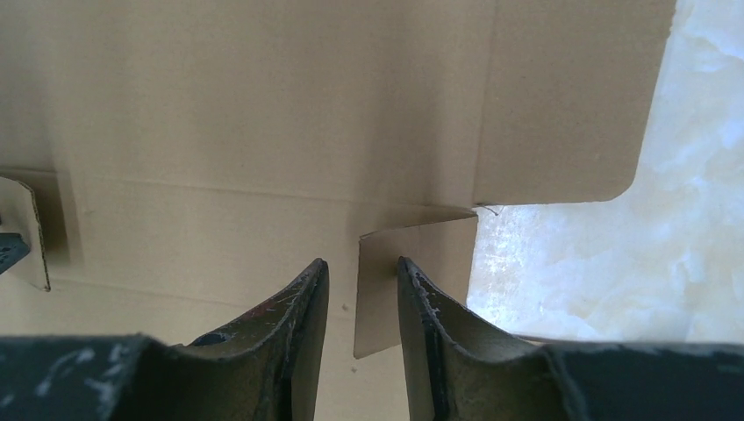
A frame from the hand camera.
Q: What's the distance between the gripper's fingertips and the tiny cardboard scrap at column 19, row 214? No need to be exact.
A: about 0.18 m
